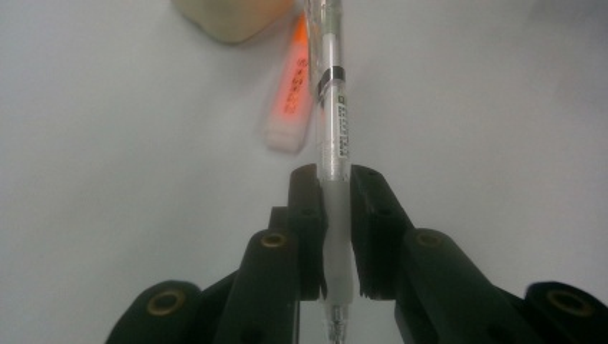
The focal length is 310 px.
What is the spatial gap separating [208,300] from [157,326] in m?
0.01

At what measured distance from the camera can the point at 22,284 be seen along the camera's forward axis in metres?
0.16

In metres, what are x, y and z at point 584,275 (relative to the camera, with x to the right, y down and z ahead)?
(0.169, 0.063, 0.186)

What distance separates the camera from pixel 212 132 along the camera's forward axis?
0.20m

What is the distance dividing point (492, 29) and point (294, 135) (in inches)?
7.91

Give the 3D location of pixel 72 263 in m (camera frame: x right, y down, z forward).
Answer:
(-0.123, 0.049, 0.165)

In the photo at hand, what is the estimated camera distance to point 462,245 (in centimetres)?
18.6

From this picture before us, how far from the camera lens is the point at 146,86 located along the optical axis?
0.21m

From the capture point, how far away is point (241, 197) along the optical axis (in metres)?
0.19

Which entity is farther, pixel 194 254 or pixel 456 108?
pixel 456 108

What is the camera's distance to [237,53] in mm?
226

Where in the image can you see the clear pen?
(334,108)

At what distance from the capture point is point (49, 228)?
0.17 m

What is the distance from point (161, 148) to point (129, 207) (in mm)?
40

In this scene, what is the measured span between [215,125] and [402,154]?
0.408 ft

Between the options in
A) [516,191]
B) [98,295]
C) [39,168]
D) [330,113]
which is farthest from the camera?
[516,191]

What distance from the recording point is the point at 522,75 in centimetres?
24.1

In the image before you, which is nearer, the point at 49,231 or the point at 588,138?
the point at 49,231
